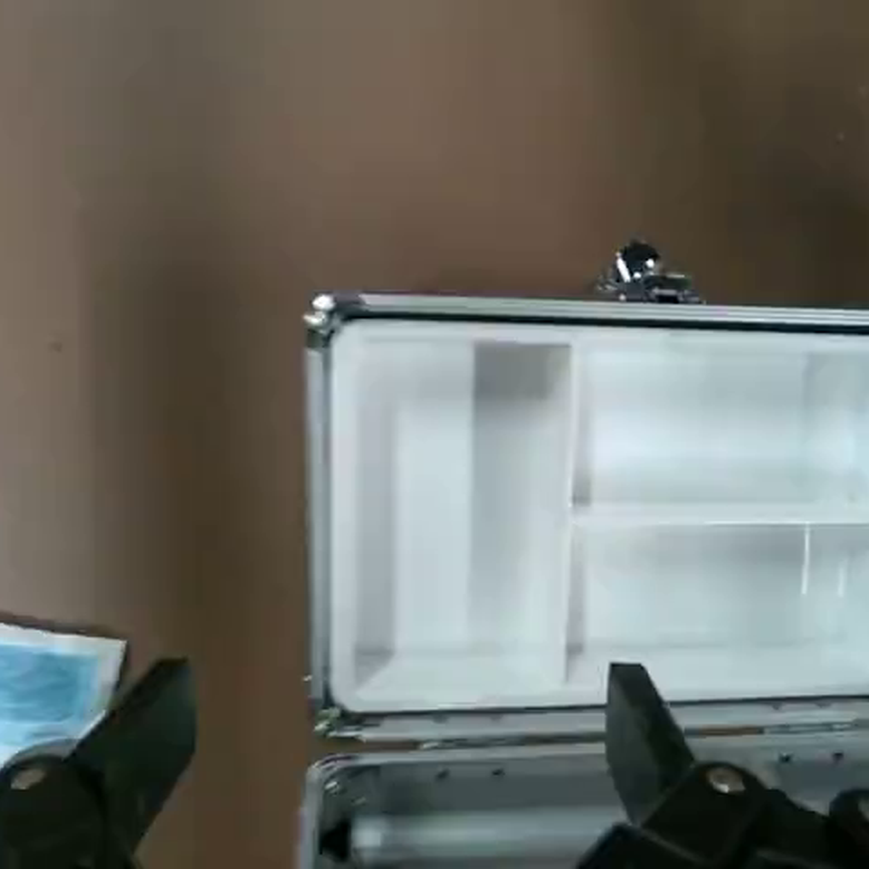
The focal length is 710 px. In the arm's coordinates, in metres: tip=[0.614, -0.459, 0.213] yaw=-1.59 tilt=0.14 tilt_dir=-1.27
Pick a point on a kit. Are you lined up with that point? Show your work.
Kit: at (652, 478)
Where the gripper would land: (385, 554)
Error right in the image: about 0.108 m
Error up in the image: about 0.025 m
Image right, in the arm's axes = (cos(yaw), sin(yaw)) = (cos(-1.59), sin(-1.59)) = (-0.019, -1.000)
Image up, in the arm's axes = (-sin(yaw), cos(yaw)) = (1.000, -0.019)
Move = error right * image right + error up * image up = 0.108 * (-0.019, -1.000) + 0.025 * (1.000, -0.019) = (0.023, -0.108) m
Goal = tip + move = (0.614, -0.459) + (0.023, -0.108) = (0.637, -0.567) m
Distance to move = sqrt(0.023^2 + (-0.108)^2) = 0.110 m
Lined up (within 0.02 m)? 0.110 >= 0.02, so no
